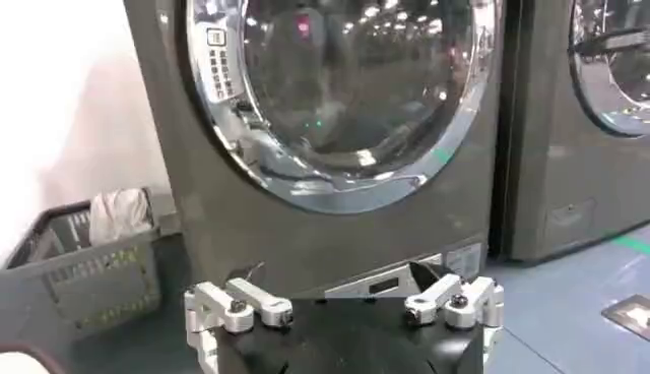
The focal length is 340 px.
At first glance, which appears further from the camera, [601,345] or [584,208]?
[584,208]

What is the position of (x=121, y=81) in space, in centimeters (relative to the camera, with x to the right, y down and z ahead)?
(-73.1, -38.3, 120.7)

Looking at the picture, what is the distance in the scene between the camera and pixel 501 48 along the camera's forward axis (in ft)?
2.23

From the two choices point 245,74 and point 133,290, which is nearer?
point 245,74

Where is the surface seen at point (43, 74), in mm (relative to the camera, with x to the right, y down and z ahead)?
(-929, -374, 1106)

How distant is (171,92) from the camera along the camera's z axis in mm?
476

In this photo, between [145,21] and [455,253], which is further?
[455,253]

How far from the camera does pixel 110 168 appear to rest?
4.142 feet

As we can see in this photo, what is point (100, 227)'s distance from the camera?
1092 millimetres

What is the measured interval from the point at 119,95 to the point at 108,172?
293 millimetres

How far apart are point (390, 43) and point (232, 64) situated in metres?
0.29

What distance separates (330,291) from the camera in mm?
661

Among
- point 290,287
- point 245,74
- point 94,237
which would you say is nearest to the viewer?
point 245,74

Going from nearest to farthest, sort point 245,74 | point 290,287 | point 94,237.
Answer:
point 245,74, point 290,287, point 94,237

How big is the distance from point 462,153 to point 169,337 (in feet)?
2.57

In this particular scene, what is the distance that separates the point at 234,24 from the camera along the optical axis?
42.6cm

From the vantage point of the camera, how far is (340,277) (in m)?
0.66

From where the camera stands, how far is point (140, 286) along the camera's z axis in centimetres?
83.8

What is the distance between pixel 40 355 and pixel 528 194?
95.9cm

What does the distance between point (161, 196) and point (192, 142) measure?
987 mm

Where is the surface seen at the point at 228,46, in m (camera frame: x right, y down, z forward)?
(-0.123, -0.182, 0.432)

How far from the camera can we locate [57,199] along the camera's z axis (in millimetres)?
1212

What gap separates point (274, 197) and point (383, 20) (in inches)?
13.98
